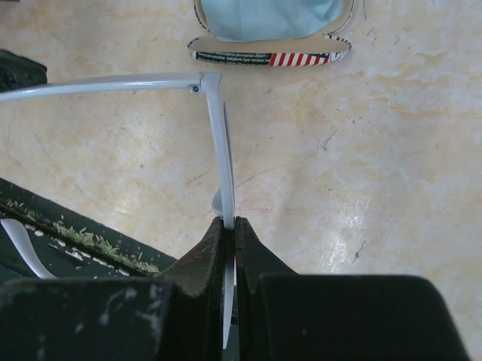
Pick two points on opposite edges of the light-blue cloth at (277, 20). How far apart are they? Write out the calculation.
Real span ≈ 12.8 cm
Edges: (207, 20), (330, 20)
Apparent span = 330 - 207 = 123 px
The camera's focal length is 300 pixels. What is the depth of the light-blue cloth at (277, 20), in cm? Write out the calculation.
Distance from the camera = focal length · real span / apparent span = 300 · 12.8 / 123 = 31.2 cm
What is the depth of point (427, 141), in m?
0.299
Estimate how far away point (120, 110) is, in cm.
35.3
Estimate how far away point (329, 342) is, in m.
0.030
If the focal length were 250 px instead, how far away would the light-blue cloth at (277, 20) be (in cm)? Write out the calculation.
Distance from the camera = focal length · real span / apparent span = 250 · 12.8 / 123 = 26.0 cm
